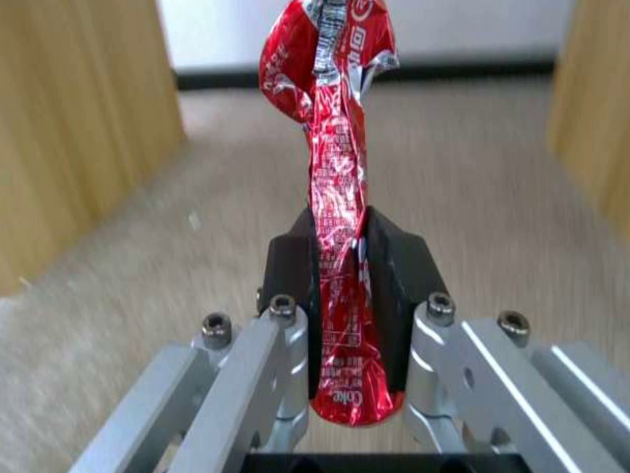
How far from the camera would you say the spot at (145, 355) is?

It's roughly 29.6 cm from the lens.

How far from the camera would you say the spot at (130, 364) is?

It's roughly 28.8 cm from the lens.

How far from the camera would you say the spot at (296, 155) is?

It's roughly 57.4 cm from the lens.

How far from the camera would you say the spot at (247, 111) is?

It's roughly 74.3 cm from the lens.

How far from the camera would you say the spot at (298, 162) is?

It's roughly 55.8 cm from the lens.

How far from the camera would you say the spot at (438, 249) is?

It's roughly 38.7 cm from the lens.

